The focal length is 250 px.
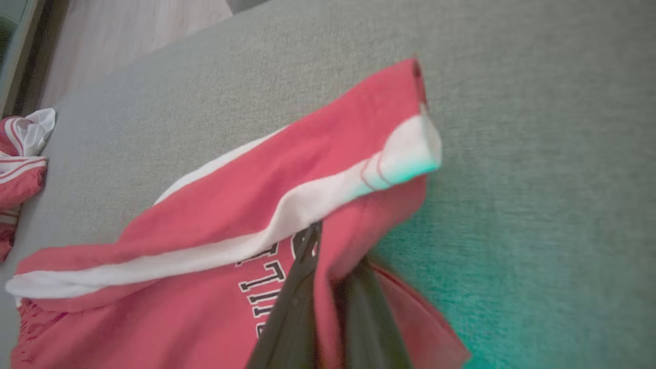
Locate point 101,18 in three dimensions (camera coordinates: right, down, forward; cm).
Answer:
(-117.6, -96.9, 123.0)

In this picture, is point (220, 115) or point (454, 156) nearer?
point (454, 156)

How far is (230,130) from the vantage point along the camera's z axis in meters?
0.17

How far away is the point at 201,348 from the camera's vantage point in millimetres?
127

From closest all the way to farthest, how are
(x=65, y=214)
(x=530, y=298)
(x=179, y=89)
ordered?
(x=530, y=298)
(x=179, y=89)
(x=65, y=214)

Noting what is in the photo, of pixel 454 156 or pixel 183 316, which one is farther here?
pixel 183 316

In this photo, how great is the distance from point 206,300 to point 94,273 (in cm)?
7.7

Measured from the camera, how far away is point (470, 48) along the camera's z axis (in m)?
0.12

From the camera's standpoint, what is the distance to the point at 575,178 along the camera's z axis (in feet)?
0.30

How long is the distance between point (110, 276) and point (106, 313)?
0.089 ft

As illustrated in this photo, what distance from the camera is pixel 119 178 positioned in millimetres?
213

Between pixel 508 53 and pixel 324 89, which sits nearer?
pixel 508 53

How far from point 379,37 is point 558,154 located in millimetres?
104

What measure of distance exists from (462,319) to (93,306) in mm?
206

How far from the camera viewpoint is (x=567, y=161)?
92 millimetres

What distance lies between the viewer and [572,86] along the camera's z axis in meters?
0.10

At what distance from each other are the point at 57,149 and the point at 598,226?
48.6cm

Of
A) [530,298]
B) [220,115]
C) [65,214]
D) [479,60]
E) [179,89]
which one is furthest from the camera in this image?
[65,214]

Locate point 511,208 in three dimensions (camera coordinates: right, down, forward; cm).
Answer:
(7.1, 0.1, 9.7)

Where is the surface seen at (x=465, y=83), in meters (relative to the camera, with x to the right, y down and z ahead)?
(0.062, -0.055, 0.113)

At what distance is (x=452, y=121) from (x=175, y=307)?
170mm

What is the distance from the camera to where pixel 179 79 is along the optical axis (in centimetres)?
21.1

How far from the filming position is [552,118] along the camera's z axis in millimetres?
97
